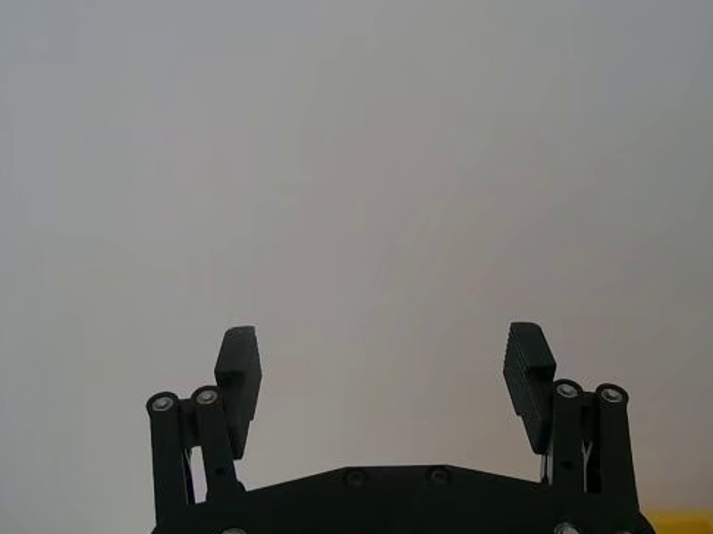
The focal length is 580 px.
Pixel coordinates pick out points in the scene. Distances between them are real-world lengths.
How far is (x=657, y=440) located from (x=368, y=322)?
9.65 inches

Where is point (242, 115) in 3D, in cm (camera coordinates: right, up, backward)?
(-7.9, 10.6, -40.8)

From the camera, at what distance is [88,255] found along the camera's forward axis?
0.440m

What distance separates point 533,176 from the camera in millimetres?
409

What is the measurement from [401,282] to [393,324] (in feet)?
0.112

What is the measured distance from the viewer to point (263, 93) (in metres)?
0.403

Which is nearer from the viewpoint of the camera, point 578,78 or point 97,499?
point 578,78

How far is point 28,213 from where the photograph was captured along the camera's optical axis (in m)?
0.433

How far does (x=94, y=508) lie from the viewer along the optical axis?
1.620 feet

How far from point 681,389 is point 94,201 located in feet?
1.529

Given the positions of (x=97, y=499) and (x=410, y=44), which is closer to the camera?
(x=410, y=44)

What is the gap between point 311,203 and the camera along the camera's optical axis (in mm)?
421

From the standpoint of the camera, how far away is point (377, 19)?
386 mm

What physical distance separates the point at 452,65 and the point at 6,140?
0.320 m

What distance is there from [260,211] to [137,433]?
21.5cm

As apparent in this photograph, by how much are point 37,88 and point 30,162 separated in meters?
0.052

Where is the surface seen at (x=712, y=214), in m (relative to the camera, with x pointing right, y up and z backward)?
(0.256, 0.038, -0.409)

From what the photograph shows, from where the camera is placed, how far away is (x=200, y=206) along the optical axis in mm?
426

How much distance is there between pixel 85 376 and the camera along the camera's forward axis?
1.528 feet

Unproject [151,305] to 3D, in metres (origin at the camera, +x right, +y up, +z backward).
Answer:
(-0.158, -0.030, -0.449)
